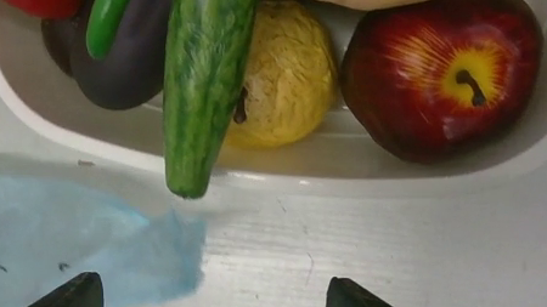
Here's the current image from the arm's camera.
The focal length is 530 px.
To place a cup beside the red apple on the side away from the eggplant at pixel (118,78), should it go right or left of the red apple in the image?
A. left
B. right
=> B. right
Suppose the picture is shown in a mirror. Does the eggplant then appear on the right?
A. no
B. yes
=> B. yes
